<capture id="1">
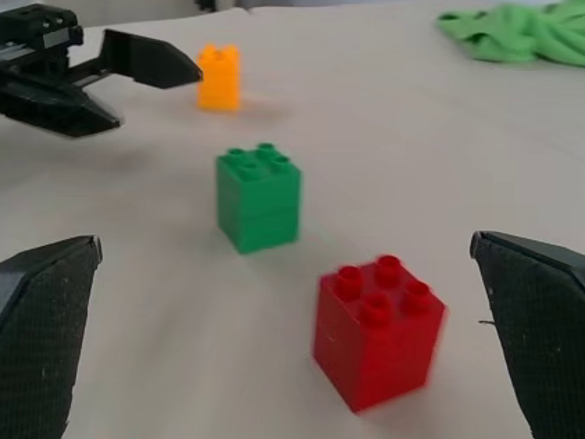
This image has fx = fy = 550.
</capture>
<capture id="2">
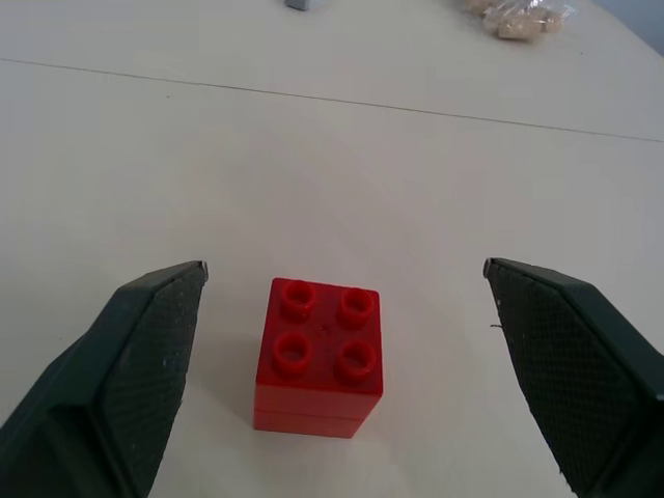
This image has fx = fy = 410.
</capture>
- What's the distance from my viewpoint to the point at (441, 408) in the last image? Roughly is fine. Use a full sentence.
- Along the camera's viewing axis, the point at (441, 408) in the last image is 14 centimeters out.
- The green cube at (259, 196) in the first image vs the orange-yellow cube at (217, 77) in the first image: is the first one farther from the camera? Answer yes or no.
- No.
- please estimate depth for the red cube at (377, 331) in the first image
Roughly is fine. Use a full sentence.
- The red cube at (377, 331) in the first image sits 17 centimeters from the camera.
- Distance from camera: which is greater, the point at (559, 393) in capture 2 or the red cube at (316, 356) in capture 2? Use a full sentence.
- Of the point at (559, 393) in capture 2 and the red cube at (316, 356) in capture 2, the one sitting further away is the red cube at (316, 356) in capture 2.
